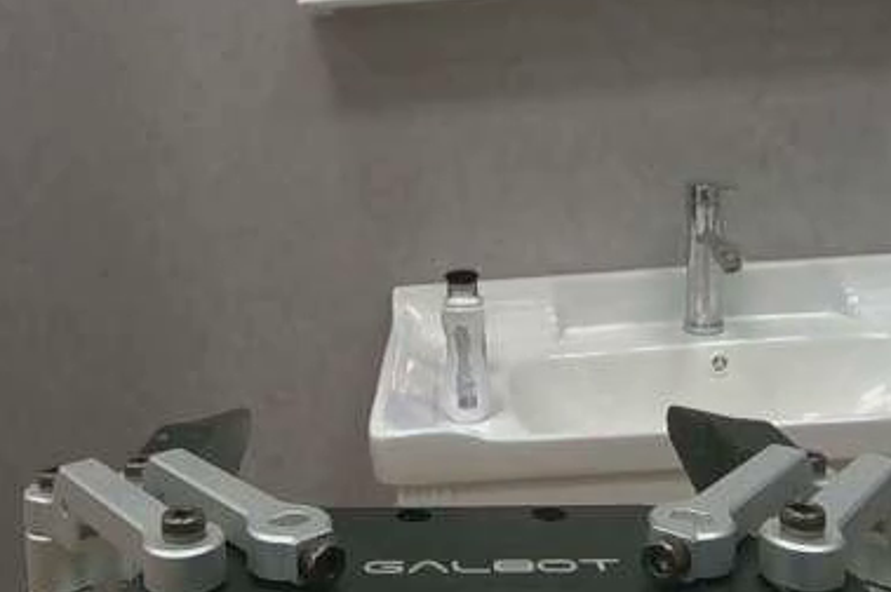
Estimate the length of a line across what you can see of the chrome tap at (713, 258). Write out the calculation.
Actual span ≈ 19.4 cm
Edge pixels: (712, 335), (715, 184)
Apparent span = √((715 − 712)² + (335 − 184)²) = 151 px
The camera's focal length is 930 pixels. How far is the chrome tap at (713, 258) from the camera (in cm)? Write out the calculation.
Depth = focal length × actual span ÷ apparent span = 930 × 19.4 ÷ 151 = 119.5 cm
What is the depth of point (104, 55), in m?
1.229
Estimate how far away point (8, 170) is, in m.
1.254
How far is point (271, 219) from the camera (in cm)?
125.4
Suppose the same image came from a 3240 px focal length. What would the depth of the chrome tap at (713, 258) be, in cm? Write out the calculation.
Depth = focal length × actual span ÷ apparent span = 3240 × 19.4 ÷ 151 = 416.3 cm
